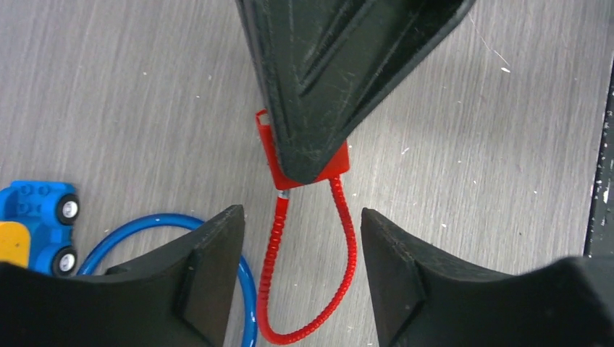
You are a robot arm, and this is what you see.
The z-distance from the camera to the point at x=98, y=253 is 28.2 cm.
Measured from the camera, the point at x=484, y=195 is 28.8 cm away.
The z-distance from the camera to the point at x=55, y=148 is 30.0 cm.
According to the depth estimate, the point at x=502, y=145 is 29.0 cm from the camera.
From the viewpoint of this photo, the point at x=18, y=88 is 30.4 cm away.
